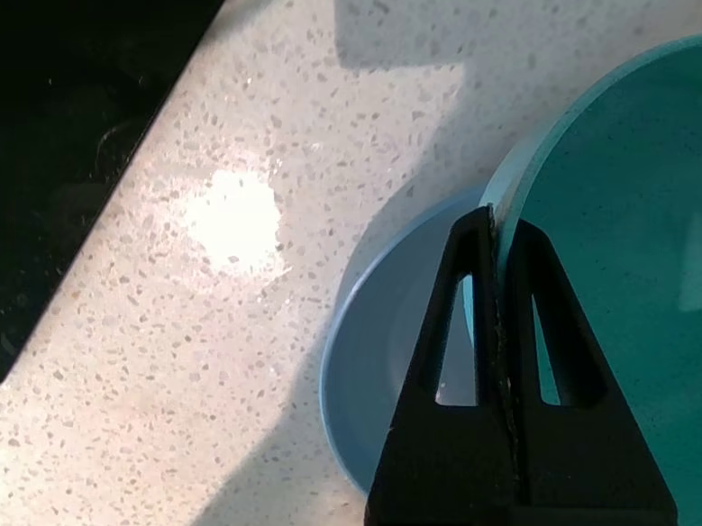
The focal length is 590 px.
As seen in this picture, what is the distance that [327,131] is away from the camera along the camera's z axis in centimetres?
22.6

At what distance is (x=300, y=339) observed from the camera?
0.870 feet

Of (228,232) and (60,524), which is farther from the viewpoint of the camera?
(60,524)

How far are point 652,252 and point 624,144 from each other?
0.122 ft

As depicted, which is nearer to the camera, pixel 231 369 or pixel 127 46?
pixel 127 46

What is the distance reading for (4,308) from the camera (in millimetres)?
247

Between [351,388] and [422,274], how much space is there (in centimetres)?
5.9

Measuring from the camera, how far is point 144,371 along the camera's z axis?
10.49 inches

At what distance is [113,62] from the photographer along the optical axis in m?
0.211

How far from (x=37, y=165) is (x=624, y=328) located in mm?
212

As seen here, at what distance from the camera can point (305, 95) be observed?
22.0cm

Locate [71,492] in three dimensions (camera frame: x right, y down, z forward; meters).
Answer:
(-0.128, 0.106, 0.291)

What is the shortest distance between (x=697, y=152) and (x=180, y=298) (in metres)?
0.200

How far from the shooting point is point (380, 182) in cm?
23.7

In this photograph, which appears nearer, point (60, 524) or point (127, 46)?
point (127, 46)

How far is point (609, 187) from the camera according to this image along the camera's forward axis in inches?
6.67

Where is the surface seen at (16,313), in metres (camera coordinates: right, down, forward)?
(-0.129, 0.020, 0.248)

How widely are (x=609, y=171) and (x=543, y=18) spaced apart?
7.9cm

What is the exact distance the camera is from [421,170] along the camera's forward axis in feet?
0.774

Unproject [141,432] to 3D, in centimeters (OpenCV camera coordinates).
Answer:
(-9.3, 7.7, 27.9)
